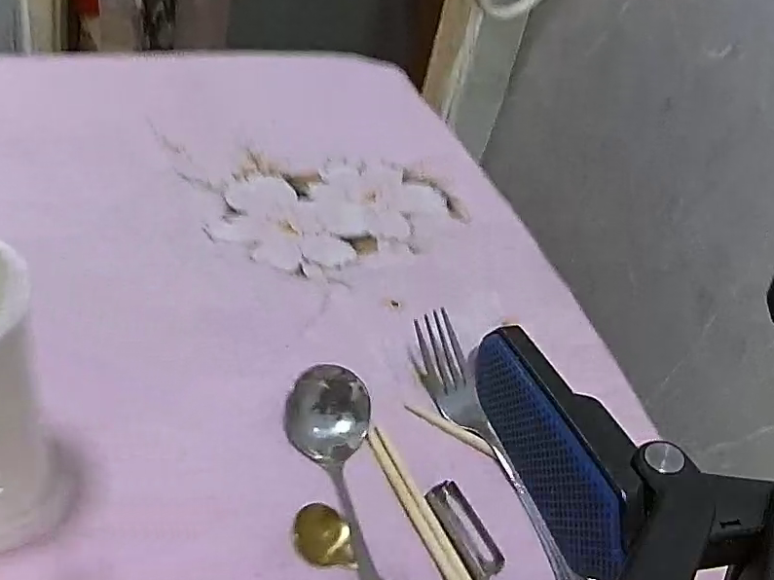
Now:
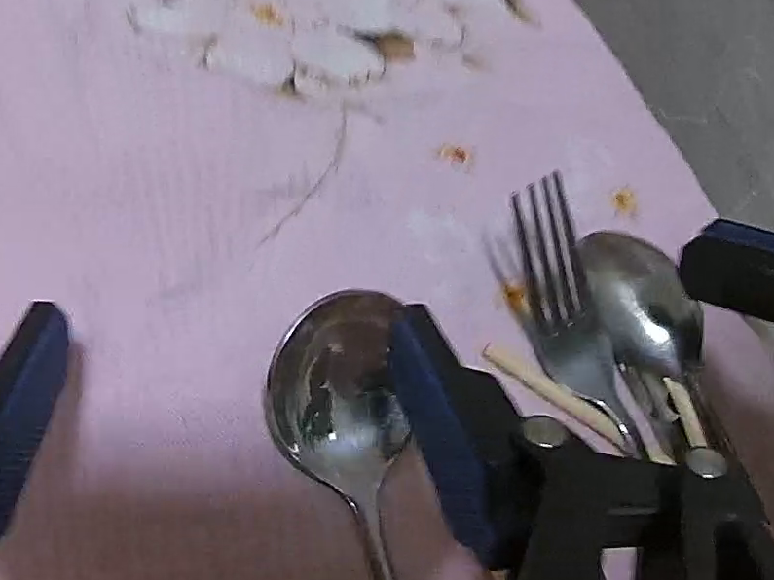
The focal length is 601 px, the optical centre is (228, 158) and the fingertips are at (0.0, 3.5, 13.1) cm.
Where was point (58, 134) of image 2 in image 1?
[169, 295]
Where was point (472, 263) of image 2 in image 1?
[400, 361]
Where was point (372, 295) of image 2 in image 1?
[340, 368]
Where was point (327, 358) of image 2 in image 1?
[313, 395]
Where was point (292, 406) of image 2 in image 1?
[300, 419]
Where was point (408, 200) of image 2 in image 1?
[364, 330]
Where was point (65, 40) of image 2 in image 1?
[165, 241]
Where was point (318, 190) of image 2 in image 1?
[313, 325]
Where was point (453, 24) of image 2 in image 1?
[405, 226]
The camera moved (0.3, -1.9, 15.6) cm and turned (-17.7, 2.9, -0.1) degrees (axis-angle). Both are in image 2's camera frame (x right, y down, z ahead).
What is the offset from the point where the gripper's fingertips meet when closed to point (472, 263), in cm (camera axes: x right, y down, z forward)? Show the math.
In image 1: (400, 361)
Lens distortion: noticeable, but triangulation still works here
With the camera's turn undone = (400, 361) rotated by (17.7, -2.9, 0.1) degrees = (359, 167)
Parallax in x = 359 - 472 = -113 px
Pixels from centre = 359 - 228 = 131 px
Depth = (focal length * move right - pixels from centre * move ahead) / parallax = (601 * 0.3 - 131 * 15.6) / (-113) = (180.3 - 2043.6) / (-113) = -1863.3 / (-113) = 16.5 cm
Right of the camera ~ 7.2 cm
Down from the camera ~ 3.1 cm
Offset = (right, down, depth) - fingertips = (7.2, 3.1, 16.5) - (0.0, 3.5, 13.1) = (7.2, -0.4, 3.4) cm
Is that point where the fingertips would close? no
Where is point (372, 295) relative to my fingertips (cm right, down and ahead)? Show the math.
In image 1: (340, 368)
Lens distortion: too large to triangulate
Depth by eye ~ 13.5 cm
Right of the camera = (x - centre x) * depth / focal length = (372 - 228) * 13.5 / 601 = 3.2 cm
Down from the camera = (y - centre y) * depth / focal length = (295 - 158) * 13.5 / 601 = 3.1 cm
Offset = (right, down, depth) - fingertips = (3.2, 3.1, 13.5) - (0.0, 3.5, 13.1) = (3.2, -0.4, 0.4) cm
Is that point where the fingertips would close? maybe
